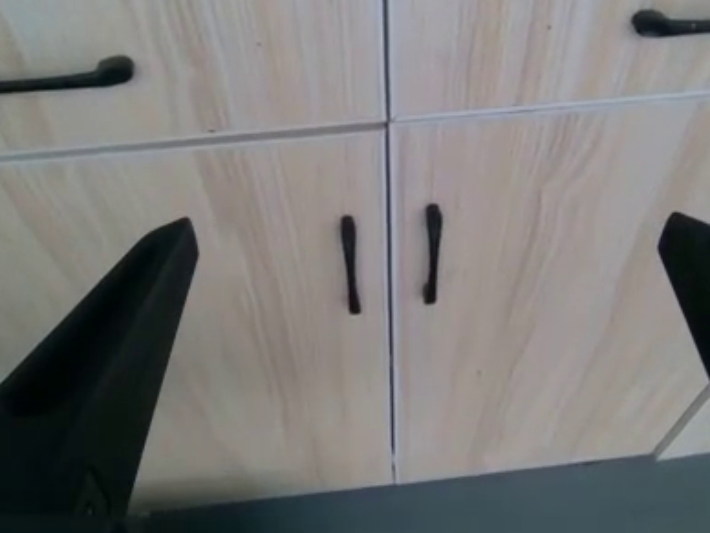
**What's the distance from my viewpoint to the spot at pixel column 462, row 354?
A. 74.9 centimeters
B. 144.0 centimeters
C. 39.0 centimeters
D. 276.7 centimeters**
A

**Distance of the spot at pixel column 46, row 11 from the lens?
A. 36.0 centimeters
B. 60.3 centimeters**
A

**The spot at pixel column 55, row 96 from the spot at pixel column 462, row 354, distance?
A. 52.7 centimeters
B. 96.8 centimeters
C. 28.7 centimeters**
A

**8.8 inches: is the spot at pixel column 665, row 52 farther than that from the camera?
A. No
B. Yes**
B

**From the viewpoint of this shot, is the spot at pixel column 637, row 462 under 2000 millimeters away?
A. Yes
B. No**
A

